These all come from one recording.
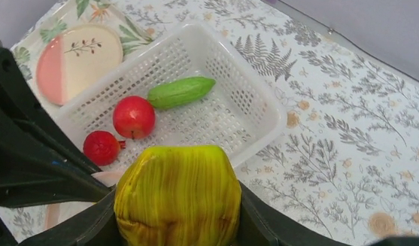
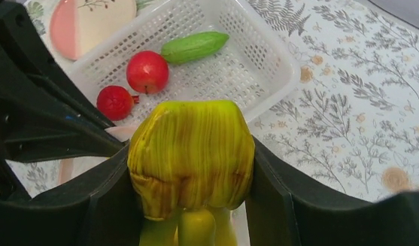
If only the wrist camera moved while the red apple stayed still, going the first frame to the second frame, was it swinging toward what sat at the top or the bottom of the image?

the bottom

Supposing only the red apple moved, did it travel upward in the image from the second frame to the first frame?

no

